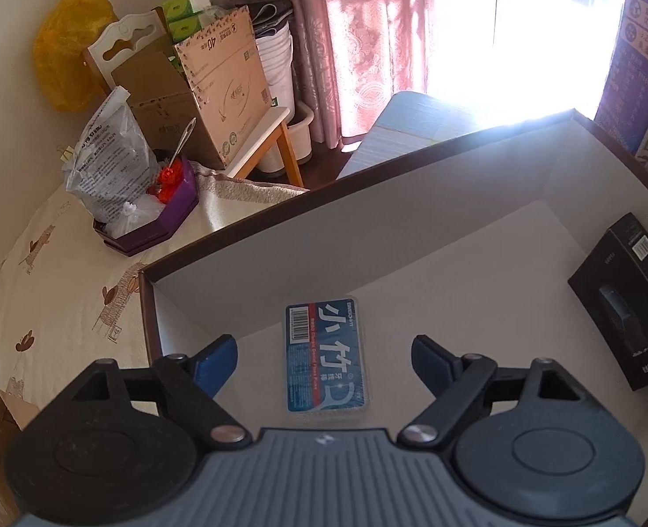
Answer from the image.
- Now determine: pixel [349, 87] or pixel [409, 430], which is farther from the camera?
- pixel [349, 87]
- What distance is pixel [378, 460] from the camera at in cm?
- 5.3 cm
- How far does pixel [489, 142] lie from the point of view of this shot in cm?
- 18.8 cm
- Which is further into the scene, pixel [409, 230] or pixel [280, 67]?
- pixel [280, 67]
- Find the depth of pixel [571, 224]. In cm, please.
- 25.4 cm
- Find the distance between pixel [378, 460] and pixel [349, 87]. In cm, please.
- 148.2 cm
- Between pixel [280, 67] and pixel [489, 142], what's the distance in cm?
- 115.2 cm
